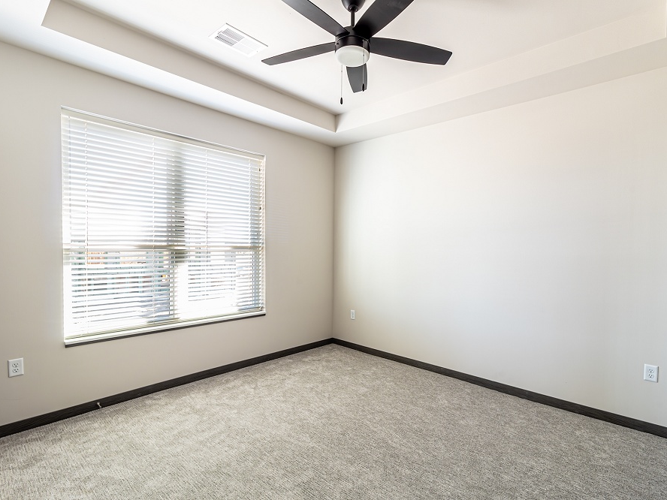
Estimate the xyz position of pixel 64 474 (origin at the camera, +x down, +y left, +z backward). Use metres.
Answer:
(1.24, 1.48, -2.07)

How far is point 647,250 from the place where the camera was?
2.52 metres

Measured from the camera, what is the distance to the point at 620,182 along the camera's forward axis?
2628mm

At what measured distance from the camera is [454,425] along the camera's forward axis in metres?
2.59

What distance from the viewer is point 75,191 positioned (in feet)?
9.15

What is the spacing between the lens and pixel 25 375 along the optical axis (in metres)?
2.56

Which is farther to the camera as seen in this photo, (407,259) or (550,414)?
(407,259)

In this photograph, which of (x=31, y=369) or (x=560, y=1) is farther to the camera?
(x=31, y=369)

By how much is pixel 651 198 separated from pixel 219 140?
3.64 metres

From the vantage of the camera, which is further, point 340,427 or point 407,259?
point 407,259

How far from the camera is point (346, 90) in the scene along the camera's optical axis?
11.2ft

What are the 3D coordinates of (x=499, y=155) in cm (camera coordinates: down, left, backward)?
(-87, -153, -326)

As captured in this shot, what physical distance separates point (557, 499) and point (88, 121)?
3902 millimetres

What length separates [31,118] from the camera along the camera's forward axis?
258 centimetres

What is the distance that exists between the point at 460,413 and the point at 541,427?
1.82 ft

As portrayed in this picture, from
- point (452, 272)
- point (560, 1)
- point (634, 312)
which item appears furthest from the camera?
point (452, 272)

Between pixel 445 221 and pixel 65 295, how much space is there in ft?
10.8

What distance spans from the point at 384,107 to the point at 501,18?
1445 mm

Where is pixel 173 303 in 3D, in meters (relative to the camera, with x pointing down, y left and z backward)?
(0.49, 1.45, -3.37)

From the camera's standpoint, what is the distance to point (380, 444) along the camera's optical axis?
2342mm

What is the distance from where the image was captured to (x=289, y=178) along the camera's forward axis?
427 centimetres

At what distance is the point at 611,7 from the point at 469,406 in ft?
9.55

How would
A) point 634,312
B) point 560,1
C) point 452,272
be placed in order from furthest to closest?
1. point 452,272
2. point 634,312
3. point 560,1
